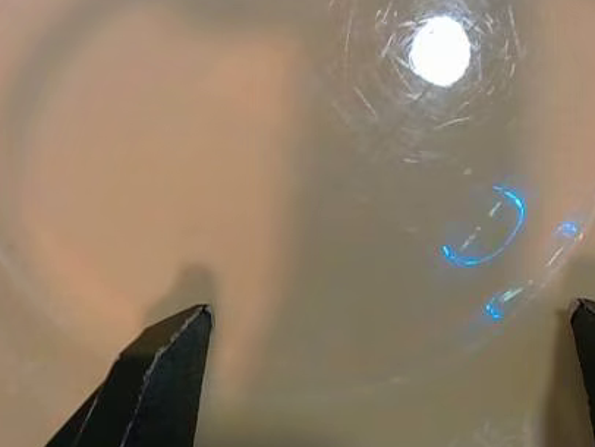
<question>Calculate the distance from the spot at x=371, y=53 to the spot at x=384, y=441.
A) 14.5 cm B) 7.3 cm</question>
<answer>B)</answer>
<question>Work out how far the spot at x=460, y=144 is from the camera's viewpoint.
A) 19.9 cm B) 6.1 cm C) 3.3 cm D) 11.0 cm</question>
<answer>D)</answer>
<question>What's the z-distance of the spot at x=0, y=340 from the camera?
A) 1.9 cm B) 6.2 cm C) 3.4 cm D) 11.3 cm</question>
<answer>D)</answer>
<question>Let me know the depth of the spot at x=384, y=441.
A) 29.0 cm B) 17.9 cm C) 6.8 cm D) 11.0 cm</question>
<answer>D)</answer>
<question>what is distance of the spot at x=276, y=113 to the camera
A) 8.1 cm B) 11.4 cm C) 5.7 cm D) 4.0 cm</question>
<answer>B)</answer>
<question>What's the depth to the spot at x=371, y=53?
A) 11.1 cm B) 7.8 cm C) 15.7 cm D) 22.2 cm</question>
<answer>A)</answer>
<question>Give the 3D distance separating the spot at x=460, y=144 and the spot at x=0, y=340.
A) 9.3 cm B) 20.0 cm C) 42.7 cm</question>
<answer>A)</answer>
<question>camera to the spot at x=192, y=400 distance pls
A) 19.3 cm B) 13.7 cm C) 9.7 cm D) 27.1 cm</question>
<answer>C)</answer>
